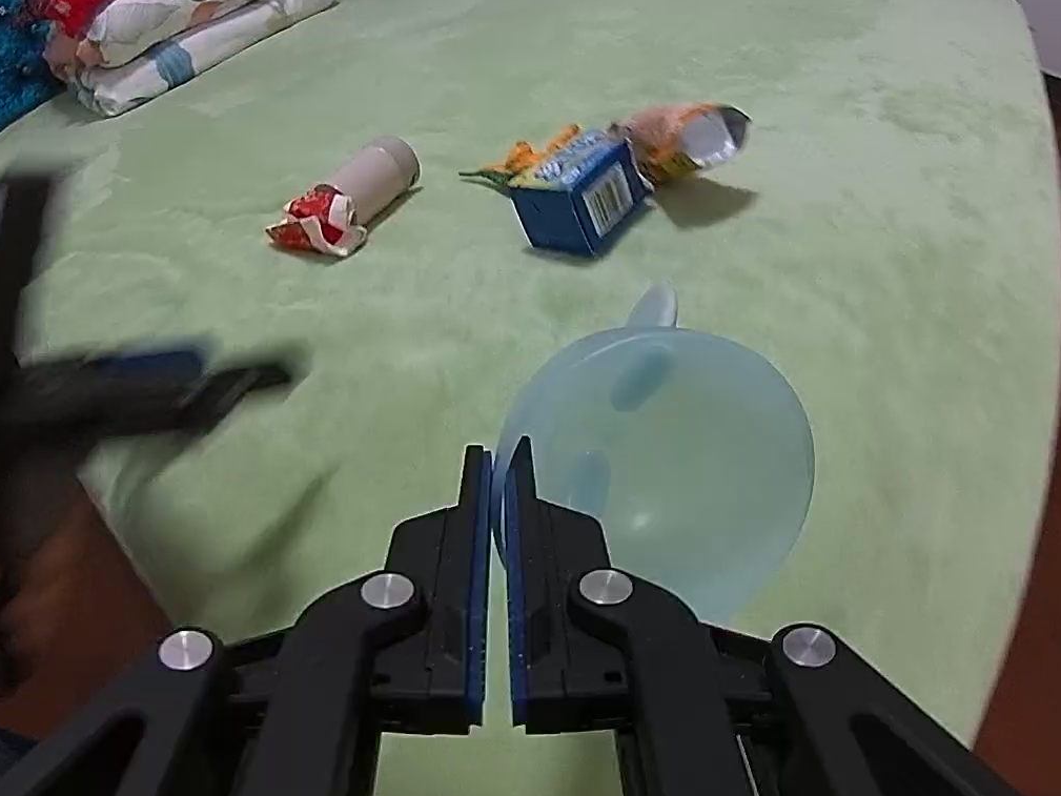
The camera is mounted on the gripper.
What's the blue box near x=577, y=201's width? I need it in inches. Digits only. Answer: 3.2
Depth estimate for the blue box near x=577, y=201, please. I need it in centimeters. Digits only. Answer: 36.9
